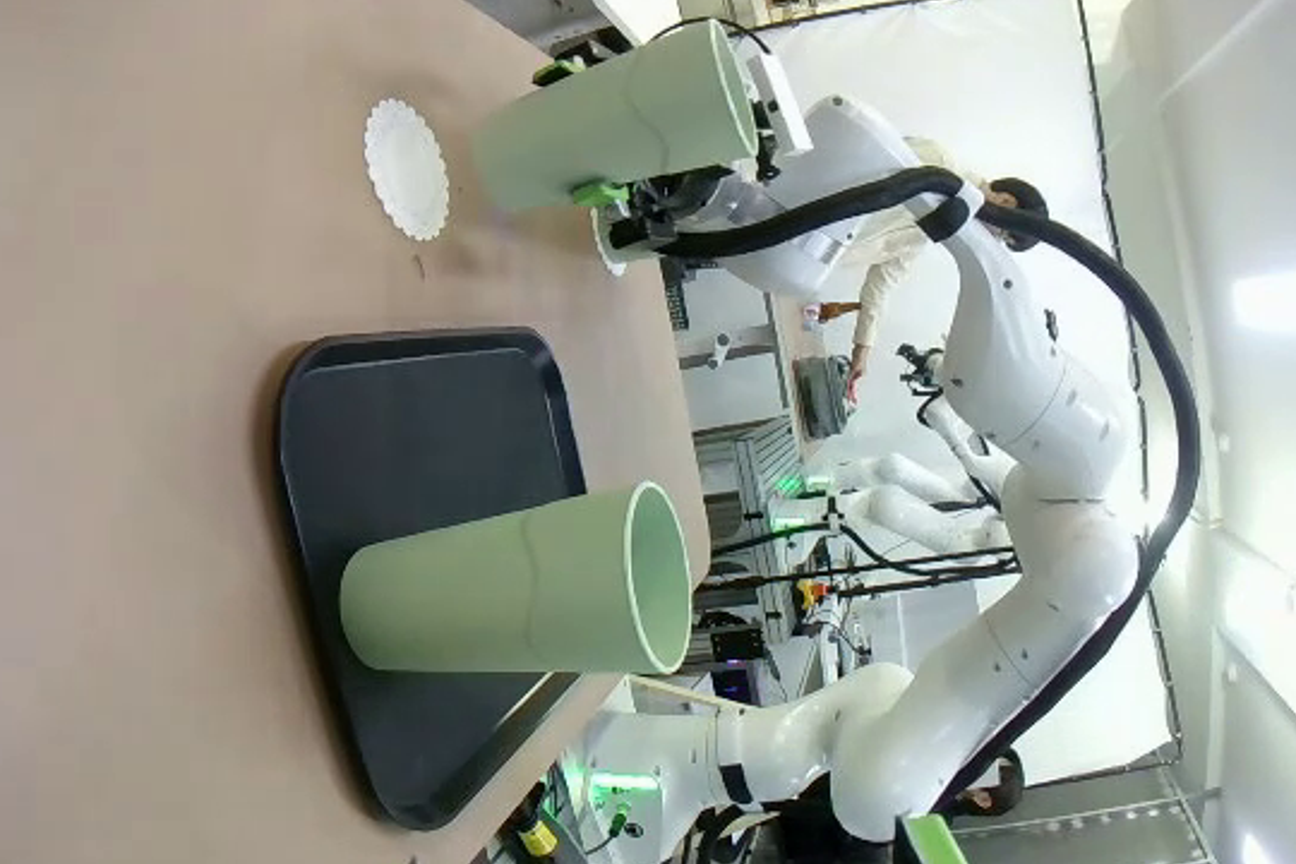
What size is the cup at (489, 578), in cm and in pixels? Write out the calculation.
True span: about 16.8 cm
Edge pixels: (344, 578), (690, 578)
Span in the image = 690 - 344 = 346 px
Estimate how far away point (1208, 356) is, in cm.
358.6
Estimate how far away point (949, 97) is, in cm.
294.8
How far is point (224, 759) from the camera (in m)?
0.315
